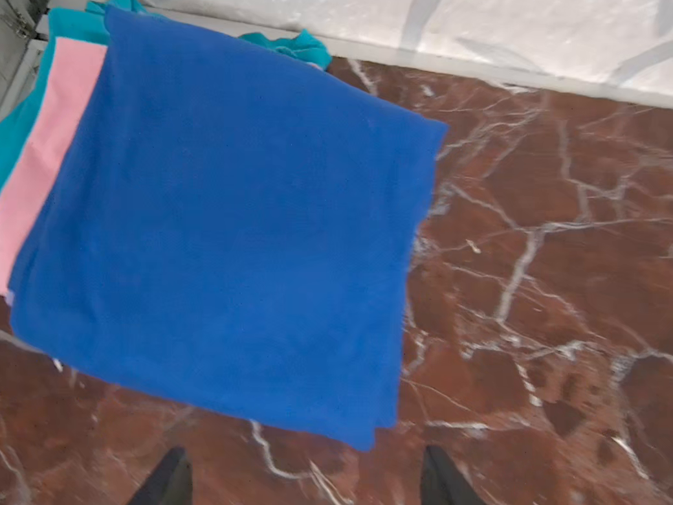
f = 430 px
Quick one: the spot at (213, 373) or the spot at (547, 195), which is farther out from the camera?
the spot at (547, 195)
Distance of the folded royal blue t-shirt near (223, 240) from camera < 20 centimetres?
nope
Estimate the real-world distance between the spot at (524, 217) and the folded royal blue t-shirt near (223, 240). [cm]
25.1 centimetres
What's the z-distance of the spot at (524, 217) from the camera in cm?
37.5 centimetres
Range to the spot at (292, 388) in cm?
26.3 centimetres
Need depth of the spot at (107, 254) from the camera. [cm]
25.1 centimetres
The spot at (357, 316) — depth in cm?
27.9 centimetres
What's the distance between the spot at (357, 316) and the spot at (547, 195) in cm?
21.3 centimetres
